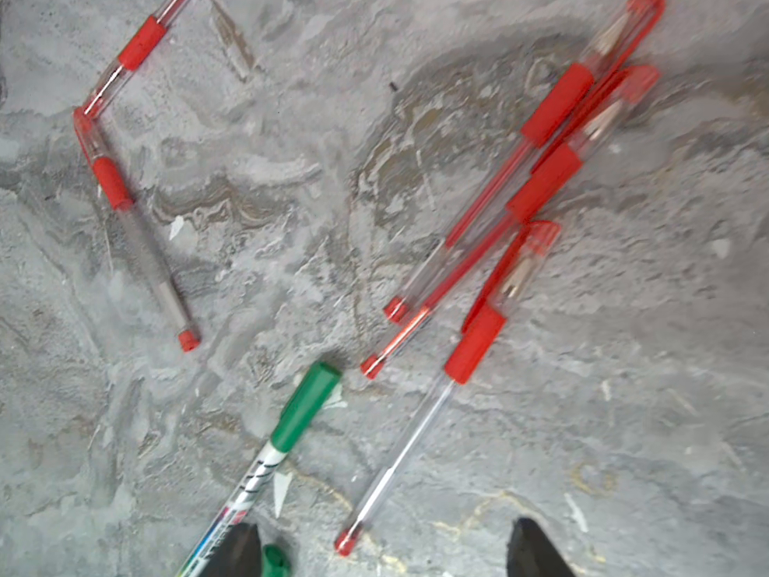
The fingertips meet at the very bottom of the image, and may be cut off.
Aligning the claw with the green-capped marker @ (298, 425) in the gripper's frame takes 3.3cm to the left and 7.3cm down.
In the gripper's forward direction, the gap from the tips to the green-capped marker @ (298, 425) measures 10.6cm.
